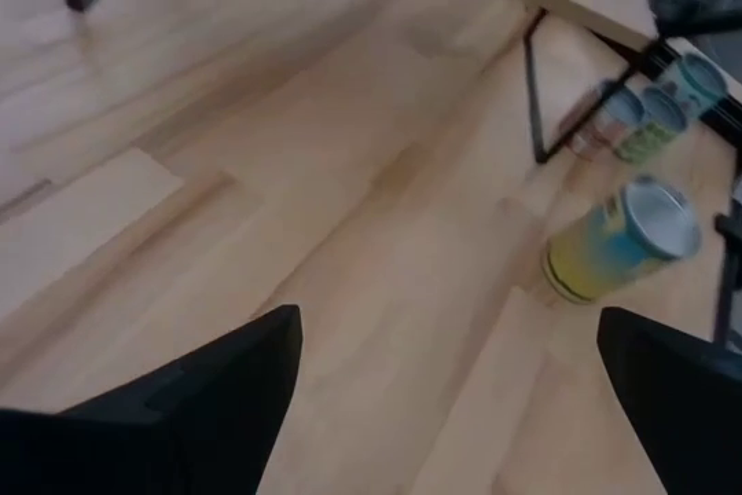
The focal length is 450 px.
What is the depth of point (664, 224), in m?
0.311
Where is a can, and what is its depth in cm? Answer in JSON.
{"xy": [636, 234], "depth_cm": 30.1}
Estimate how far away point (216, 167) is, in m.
0.307
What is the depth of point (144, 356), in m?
0.241
